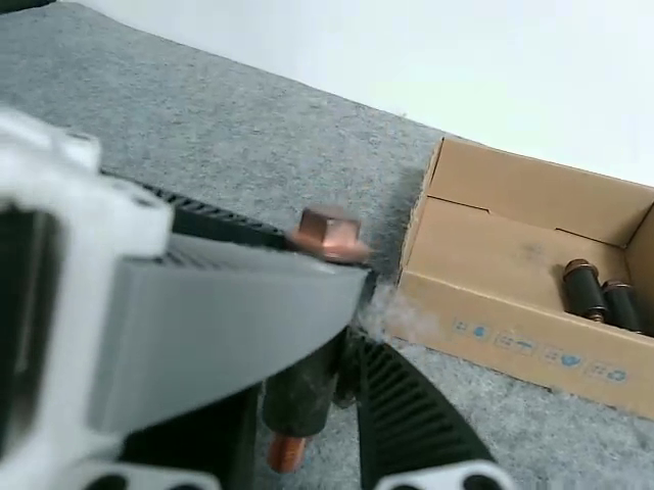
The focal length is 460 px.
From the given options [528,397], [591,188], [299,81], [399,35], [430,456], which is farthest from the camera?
[299,81]

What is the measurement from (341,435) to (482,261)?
159mm

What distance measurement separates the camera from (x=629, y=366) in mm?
216

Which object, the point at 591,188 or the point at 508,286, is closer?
the point at 508,286

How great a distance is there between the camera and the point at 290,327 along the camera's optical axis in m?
0.08

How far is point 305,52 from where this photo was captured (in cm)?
48.7

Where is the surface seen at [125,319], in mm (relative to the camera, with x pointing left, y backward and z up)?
(24, -52, -8)

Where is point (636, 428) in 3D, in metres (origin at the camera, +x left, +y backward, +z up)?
(-0.147, -0.228, -0.091)

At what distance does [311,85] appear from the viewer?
0.50m

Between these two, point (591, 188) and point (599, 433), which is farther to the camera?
point (591, 188)

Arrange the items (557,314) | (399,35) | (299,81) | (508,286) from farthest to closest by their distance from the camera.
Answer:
(299,81)
(399,35)
(508,286)
(557,314)

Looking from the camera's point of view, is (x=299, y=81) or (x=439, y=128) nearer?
(x=439, y=128)

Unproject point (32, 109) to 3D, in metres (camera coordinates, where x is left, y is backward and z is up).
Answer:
(0.266, -0.400, 0.118)

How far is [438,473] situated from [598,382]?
0.624 ft

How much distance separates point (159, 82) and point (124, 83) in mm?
34

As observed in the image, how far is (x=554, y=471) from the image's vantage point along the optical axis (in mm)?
206

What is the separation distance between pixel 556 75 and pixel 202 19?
0.38m

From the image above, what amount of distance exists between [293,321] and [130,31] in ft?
2.11

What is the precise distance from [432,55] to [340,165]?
0.470ft

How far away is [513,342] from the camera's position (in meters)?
0.23

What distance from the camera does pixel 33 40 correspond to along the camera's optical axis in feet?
1.74

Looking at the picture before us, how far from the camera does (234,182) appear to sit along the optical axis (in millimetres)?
351

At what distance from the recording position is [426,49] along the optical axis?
0.43 m
